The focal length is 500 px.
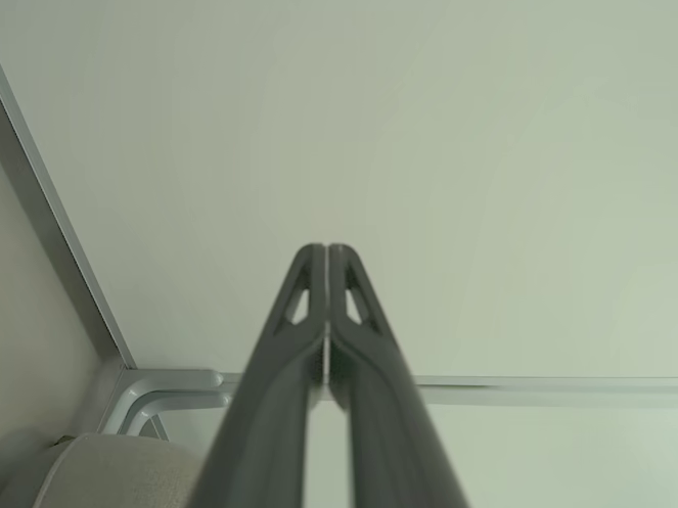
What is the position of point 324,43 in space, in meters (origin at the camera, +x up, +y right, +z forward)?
(0.233, -0.015, 0.536)

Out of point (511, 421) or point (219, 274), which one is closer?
point (219, 274)

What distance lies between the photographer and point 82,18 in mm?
524

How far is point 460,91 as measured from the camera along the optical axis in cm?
56.0

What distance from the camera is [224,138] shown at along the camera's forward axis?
615mm

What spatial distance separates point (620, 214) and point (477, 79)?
0.886 feet

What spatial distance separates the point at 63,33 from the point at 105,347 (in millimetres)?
632

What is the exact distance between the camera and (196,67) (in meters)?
0.557

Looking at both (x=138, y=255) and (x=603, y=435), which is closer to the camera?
(x=138, y=255)

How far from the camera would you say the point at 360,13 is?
0.513m

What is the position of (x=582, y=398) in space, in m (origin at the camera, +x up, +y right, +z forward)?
(-0.247, 0.418, 0.884)

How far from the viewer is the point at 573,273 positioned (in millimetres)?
722

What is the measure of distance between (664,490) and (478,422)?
461 millimetres

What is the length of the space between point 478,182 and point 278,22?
309mm

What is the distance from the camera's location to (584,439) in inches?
37.66

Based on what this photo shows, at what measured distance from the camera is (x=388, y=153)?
619 mm

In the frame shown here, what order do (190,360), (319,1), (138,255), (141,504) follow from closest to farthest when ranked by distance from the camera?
(319,1), (141,504), (138,255), (190,360)

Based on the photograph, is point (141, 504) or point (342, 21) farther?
point (141, 504)

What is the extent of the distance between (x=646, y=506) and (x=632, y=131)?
0.924 m

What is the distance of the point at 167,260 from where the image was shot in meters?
0.748

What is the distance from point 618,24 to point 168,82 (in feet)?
1.609

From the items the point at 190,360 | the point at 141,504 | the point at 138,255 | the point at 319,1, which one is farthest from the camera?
the point at 190,360

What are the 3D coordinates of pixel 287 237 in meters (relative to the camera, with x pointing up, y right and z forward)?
(0.025, -0.073, 0.709)
